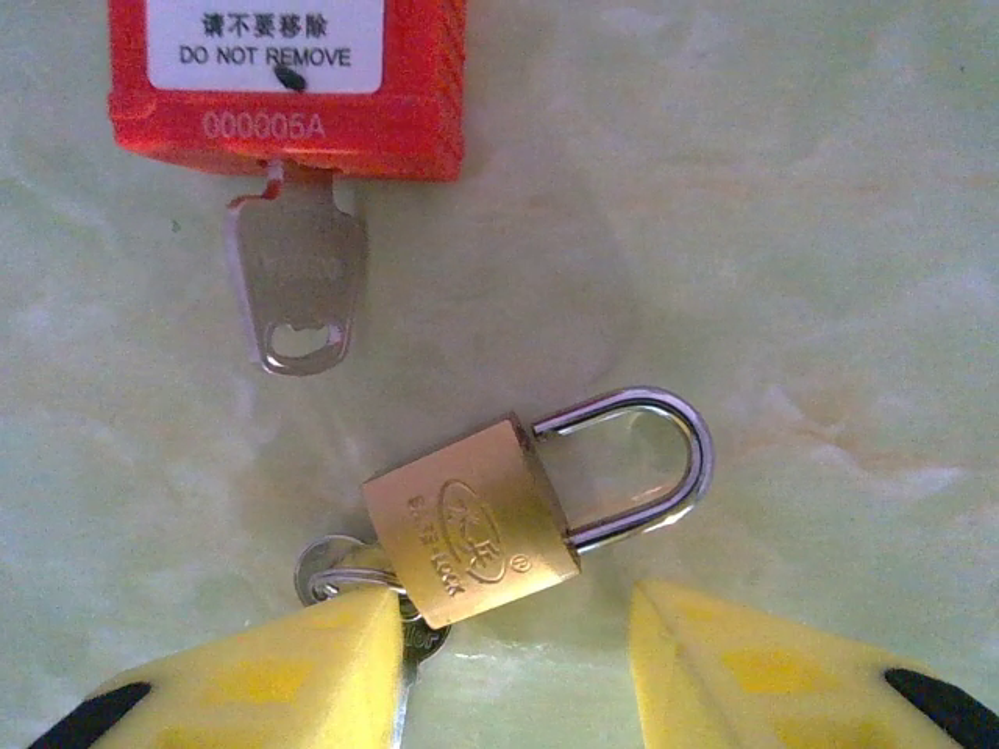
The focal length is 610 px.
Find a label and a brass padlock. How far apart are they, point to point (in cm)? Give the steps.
Label: pixel (209, 46), depth ≈ 6.7 cm
Brass padlock: pixel (476, 537), depth ≈ 8.5 cm
Gap in the image plane ≈ 6.6 cm
Depth gap = 8.5 - 6.7 = 1.8 cm
Total distance = sqrt(gap in the image plane^2 + depth gap^2) = sqrt(6.6^2 + 1.8^2) = 6.8 cm
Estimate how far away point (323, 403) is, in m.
0.10
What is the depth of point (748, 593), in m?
0.09
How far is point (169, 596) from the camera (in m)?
0.10
